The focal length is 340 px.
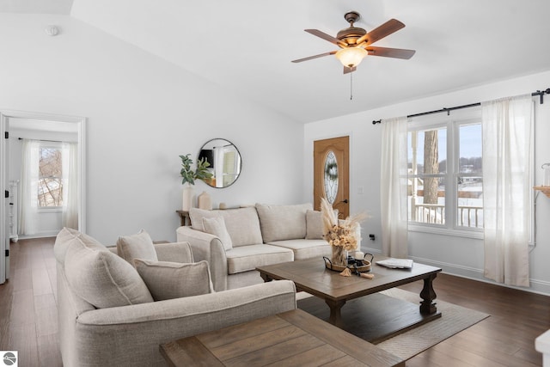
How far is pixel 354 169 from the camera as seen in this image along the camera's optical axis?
5523 millimetres

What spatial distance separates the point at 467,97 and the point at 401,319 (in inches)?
114

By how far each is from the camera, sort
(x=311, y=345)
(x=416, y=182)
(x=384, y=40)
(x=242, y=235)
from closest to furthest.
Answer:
(x=311, y=345) → (x=384, y=40) → (x=242, y=235) → (x=416, y=182)

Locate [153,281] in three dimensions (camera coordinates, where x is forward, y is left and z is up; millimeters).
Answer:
(1571, 555, -448)

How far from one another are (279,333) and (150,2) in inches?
150

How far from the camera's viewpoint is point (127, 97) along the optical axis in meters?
4.77

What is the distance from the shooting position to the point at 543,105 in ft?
11.7

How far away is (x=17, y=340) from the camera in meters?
2.55

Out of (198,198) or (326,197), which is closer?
(198,198)

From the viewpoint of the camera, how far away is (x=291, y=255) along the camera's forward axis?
3.82 meters

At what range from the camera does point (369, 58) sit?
3912mm

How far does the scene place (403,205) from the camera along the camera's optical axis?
4742mm

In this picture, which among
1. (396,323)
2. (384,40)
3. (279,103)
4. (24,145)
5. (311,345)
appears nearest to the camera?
(311,345)

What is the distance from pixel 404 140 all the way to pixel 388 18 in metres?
2.02

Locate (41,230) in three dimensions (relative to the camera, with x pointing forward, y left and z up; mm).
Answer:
(7375, 5002, -1013)

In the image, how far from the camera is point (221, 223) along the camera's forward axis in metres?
3.79

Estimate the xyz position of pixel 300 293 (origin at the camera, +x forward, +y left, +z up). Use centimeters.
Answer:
(344, -25, -110)

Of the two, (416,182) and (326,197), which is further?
(326,197)

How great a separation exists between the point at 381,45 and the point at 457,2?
34.1 inches

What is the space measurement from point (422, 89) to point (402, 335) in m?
3.10

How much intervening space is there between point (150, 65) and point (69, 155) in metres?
4.01

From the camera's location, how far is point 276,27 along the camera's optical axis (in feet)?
12.1

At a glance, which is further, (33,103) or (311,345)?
(33,103)
